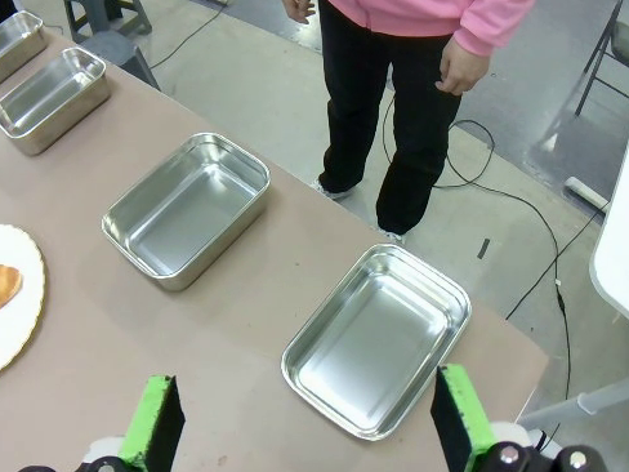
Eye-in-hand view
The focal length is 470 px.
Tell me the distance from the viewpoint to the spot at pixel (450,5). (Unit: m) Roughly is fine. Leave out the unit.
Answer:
0.72
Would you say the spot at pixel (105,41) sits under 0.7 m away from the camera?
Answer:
no
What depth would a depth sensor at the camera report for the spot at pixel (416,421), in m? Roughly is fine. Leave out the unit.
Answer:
0.45
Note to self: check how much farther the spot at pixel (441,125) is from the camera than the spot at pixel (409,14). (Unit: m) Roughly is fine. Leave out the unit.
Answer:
0.32
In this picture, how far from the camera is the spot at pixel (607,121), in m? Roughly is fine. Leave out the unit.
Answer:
1.95
